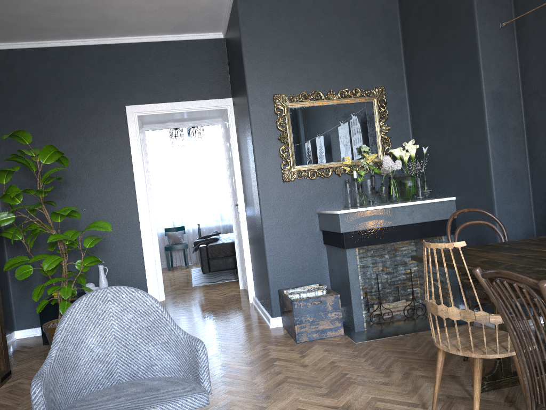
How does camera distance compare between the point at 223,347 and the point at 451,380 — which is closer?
the point at 451,380

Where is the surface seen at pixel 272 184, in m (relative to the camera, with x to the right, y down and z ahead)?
(0.00, -0.25, 4.17)

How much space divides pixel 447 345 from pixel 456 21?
253cm

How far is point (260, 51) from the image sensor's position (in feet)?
13.6

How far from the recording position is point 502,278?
146 cm

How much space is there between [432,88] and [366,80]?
627 mm

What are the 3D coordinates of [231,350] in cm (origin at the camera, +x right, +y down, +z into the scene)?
(-32, 106, 364)

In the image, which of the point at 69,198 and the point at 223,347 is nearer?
the point at 223,347

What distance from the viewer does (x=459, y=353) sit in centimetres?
203

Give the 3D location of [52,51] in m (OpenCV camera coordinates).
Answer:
(-2.29, -1.67, 4.90)

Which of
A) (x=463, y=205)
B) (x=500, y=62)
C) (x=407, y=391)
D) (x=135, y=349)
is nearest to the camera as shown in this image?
(x=135, y=349)

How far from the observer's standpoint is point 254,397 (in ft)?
8.87

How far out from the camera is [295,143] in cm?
418

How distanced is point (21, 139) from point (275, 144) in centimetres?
210

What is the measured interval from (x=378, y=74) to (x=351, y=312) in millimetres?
2168

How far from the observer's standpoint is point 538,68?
3.19 m

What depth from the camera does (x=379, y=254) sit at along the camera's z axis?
4.30 metres

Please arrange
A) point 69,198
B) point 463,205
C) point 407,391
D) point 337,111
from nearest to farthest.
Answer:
point 407,391 → point 463,205 → point 337,111 → point 69,198

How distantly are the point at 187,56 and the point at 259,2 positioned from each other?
1.30 meters

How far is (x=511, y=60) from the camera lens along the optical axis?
11.0ft

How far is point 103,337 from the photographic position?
202cm

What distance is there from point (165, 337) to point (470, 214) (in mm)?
2601
